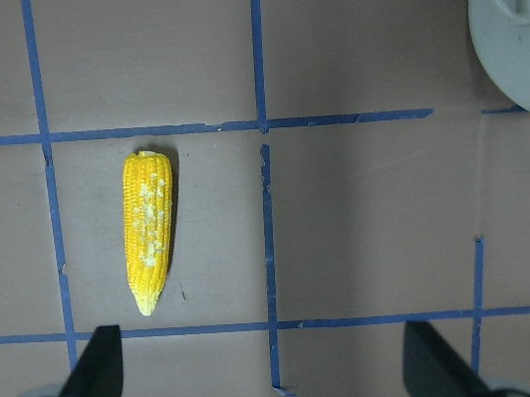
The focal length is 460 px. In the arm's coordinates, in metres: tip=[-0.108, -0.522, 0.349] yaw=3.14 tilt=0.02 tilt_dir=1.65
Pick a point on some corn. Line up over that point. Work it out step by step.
Corn: pixel (147, 169)
Where the gripper would land: (235, 178)
Error right in the image ≈ -0.090 m
Error up in the image ≈ 0.018 m
Image right, in the arm's axes = (cos(yaw), sin(yaw)) = (cos(3.14), sin(3.14)) = (-1.000, 0.002)
Image up, in the arm's axes = (-sin(yaw), cos(yaw)) = (-0.002, -1.000)
Move = error right × image right + error up × image up = -0.090 × (-1.000, 0.002) + 0.018 × (-0.002, -1.000) = (0.090, -0.018) m
Target = tip + move = (-0.108, -0.522) + (0.090, -0.018) = (-0.018, -0.540) m
Distance to move = √(0.090² + (-0.018)²) = 0.092 m
Lined up before moving (within 0.02 m)? 0.092 ≥ 0.02, so no
